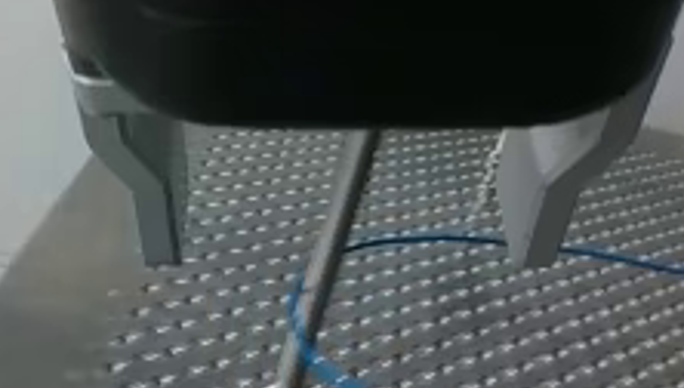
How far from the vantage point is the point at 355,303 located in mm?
462

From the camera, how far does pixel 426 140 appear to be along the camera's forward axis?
0.669m

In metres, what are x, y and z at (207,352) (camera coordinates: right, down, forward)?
(-0.057, 0.068, 0.397)

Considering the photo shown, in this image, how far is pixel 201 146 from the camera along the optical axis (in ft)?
1.861

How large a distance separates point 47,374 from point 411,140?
36.1 centimetres

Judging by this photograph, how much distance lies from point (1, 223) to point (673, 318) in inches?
46.27

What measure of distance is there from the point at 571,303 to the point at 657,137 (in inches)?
13.42

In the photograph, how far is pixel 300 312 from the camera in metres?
0.360

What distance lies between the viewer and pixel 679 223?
65.7 centimetres

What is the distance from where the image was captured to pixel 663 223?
0.650 m

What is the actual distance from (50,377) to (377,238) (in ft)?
0.717

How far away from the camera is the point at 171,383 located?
0.374 metres

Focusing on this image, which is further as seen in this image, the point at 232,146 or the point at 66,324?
the point at 232,146

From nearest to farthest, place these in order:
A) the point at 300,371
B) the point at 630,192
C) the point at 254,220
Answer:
the point at 300,371
the point at 254,220
the point at 630,192

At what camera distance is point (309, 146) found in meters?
0.609

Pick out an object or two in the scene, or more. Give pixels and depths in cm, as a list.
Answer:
- upright post [325,263]: 34.8 cm

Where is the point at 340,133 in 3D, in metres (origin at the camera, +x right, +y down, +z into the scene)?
(-0.001, -0.041, 0.639)

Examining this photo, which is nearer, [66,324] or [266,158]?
[66,324]
